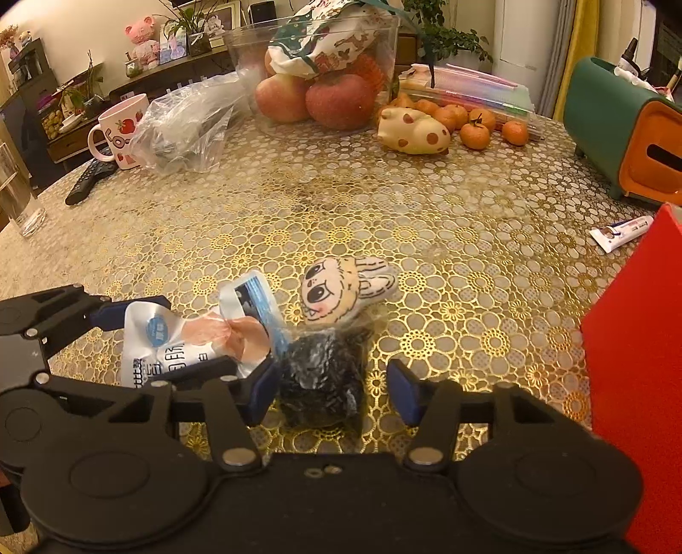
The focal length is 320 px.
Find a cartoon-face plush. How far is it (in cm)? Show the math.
Pixel: (341, 289)
Opposite edges: (299, 291), (396, 291)
Size in pixels = 396 − 299 = 97 px
Real size ≈ 5.6 cm
Distance from the camera = focal length × real size ÷ size in pixels = 320 × 5.6 ÷ 97 = 18.5 cm
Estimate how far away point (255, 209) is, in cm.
27.5
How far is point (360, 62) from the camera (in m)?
0.313
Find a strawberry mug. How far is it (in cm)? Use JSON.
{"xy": [122, 129], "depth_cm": 33.0}
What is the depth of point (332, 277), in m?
0.180
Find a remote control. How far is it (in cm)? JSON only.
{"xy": [89, 181], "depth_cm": 36.7}
